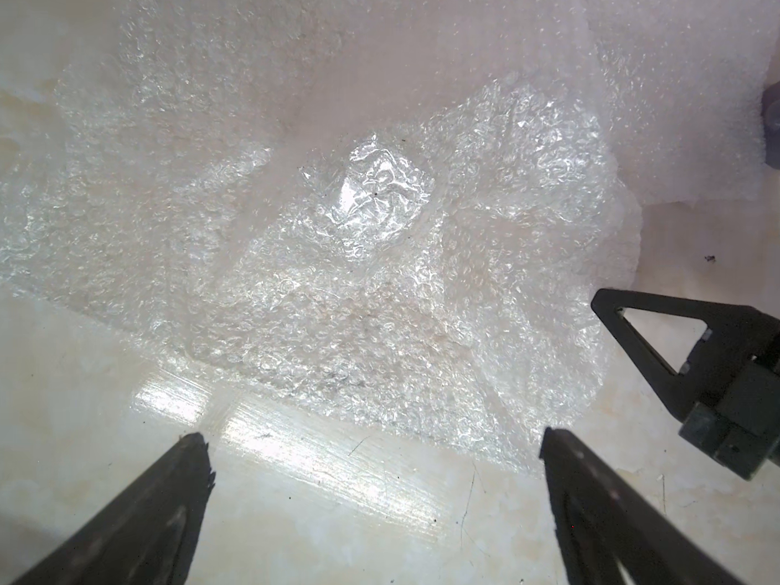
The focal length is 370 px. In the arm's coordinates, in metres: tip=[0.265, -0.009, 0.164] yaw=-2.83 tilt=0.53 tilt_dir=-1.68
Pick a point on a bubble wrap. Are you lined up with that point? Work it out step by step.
Bubble wrap: pixel (331, 195)
Where the gripper would land: (315, 337)
Gap right in the image: about 0.010 m
Gap up in the image: about 0.086 m
Image right, in the arm's axes = (cos(yaw), sin(yaw)) = (cos(-2.83), sin(-2.83)) = (-0.952, -0.307)
Image up, in the arm's axes = (-sin(yaw), cos(yaw)) = (0.307, -0.952)
Move = gap right * image right + gap up * image up = 0.010 * (-0.952, -0.307) + 0.086 * (0.307, -0.952) = (0.017, -0.085) m
Goal = tip + move = (0.265, -0.009) + (0.017, -0.085) = (0.282, -0.094) m
Length of the move = sqrt(0.017^2 + (-0.085)^2) = 0.087 m
Lined up (within 0.02 m)? 0.087 >= 0.02, so no
